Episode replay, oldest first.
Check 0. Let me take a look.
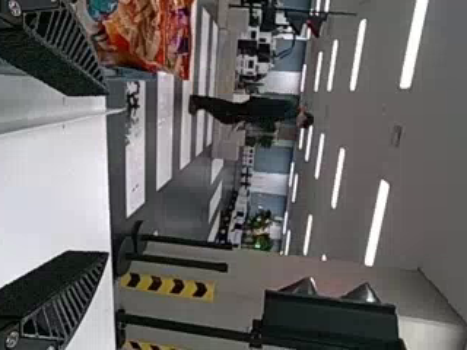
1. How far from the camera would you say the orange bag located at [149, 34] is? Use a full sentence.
The camera sees the orange bag located at [149, 34] at a depth of 0.37 meters.
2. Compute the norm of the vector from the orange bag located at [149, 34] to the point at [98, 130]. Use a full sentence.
As the crow flies, the orange bag located at [149, 34] to the point at [98, 130] is 0.31 meters.
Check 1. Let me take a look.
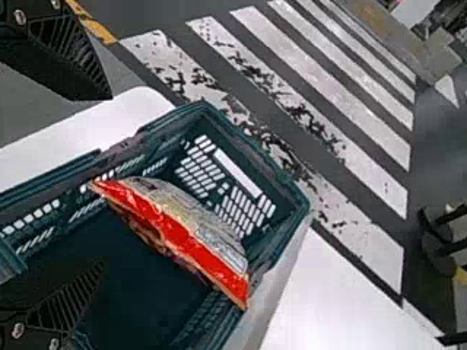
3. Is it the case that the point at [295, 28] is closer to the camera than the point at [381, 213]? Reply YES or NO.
NO
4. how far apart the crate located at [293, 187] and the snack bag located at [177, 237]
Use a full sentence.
The segment joining the crate located at [293, 187] and the snack bag located at [177, 237] has a length of 0.18 meters.
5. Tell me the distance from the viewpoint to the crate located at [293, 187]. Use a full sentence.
The distance from the camera to the crate located at [293, 187] is 0.41 meters.
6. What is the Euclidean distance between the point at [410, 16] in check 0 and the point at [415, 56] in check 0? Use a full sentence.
Measured in 3D, the distance from the point at [410, 16] in check 0 to the point at [415, 56] in check 0 is 0.63 meters.
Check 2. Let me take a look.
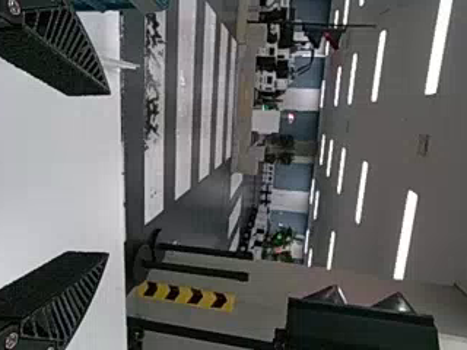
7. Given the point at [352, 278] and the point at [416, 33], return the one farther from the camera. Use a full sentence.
Between the point at [352, 278] and the point at [416, 33], the greater distance from the camera belongs to the point at [416, 33].
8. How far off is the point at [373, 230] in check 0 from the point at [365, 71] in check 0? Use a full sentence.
The point at [373, 230] in check 0 lies at a distance from the point at [365, 71] in check 0 of about 2.76 meters.
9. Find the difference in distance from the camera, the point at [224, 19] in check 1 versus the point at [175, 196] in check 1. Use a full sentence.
The depth offset of the point at [224, 19] in check 1 relative to the point at [175, 196] in check 1 is 2.44 meters.
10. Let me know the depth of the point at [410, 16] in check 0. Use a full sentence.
The z-distance from the camera to the point at [410, 16] in check 0 is 3.90 meters.
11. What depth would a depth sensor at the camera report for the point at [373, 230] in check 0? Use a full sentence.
Relative to the camera, the point at [373, 230] in check 0 sits at a depth of 4.33 meters.
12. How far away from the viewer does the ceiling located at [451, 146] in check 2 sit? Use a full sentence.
Seen from the camera, the ceiling located at [451, 146] in check 2 lies at a depth of 3.19 meters.
